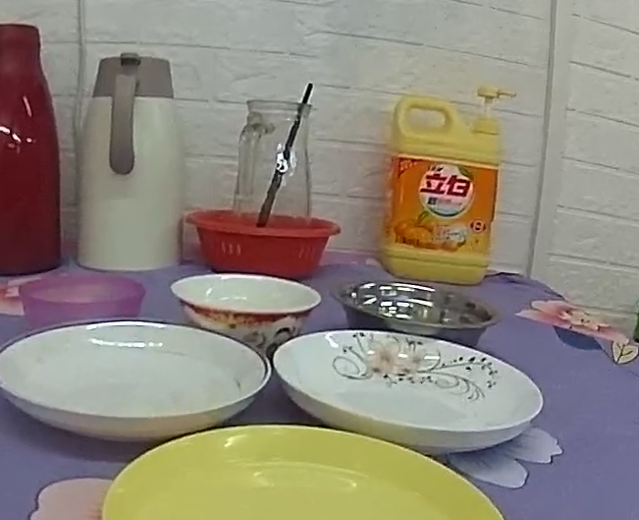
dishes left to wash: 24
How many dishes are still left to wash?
24 dishes

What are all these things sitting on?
They are on a purple tablecloth with a floral pattern.

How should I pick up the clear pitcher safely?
Gently, by its handle

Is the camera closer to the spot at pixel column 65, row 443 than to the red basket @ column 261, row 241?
Yes

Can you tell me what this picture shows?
Plates and bowls are set out on a table in front of a white brick-patterned wall, with two jugs, a clear pitcher in a red basket and a yellow pump bottle behind them.

